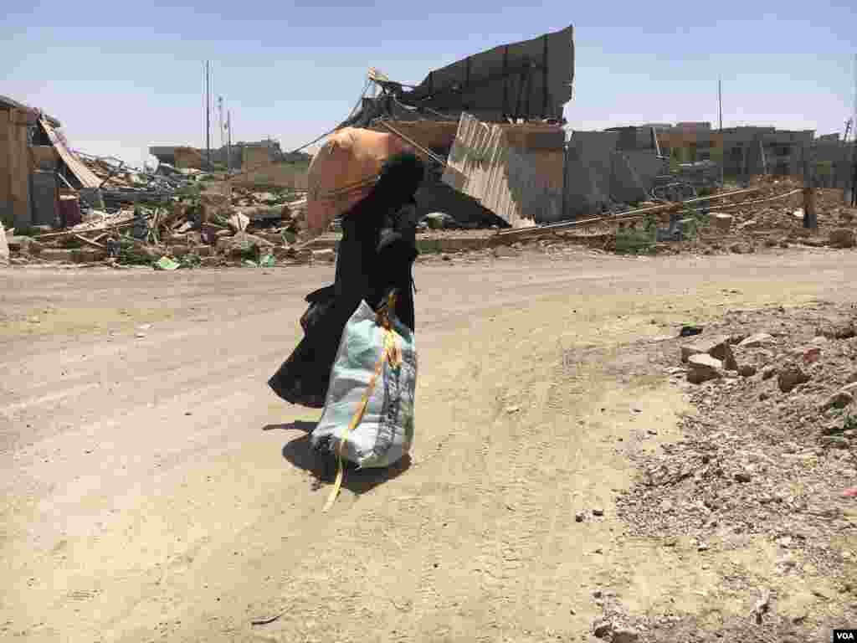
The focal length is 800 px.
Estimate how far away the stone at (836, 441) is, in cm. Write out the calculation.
Endpoints: (819, 437), (853, 443)
True span ≈ 13.8 cm
Apparent span = √((853 - 819)² + (443 - 437)²) = 35 px
Distance = focal length × true span / apparent span = 800 × 13.8 / 35 = 315.4 cm
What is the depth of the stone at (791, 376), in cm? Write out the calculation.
Endpoints: (777, 387), (806, 371)
True span ≈ 15.9 cm
Apparent span = √((806 - 777)² + (387 - 371)²) = 33 px
Distance = focal length × true span / apparent span = 800 × 15.9 / 33 = 385.5 cm
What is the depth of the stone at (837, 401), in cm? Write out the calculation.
Endpoints: (824, 403), (853, 400)
True span ≈ 12.3 cm
Apparent span = √((853 - 824)² + (403 - 400)²) = 29 px
Distance = focal length × true span / apparent span = 800 × 12.3 / 29 = 339.3 cm
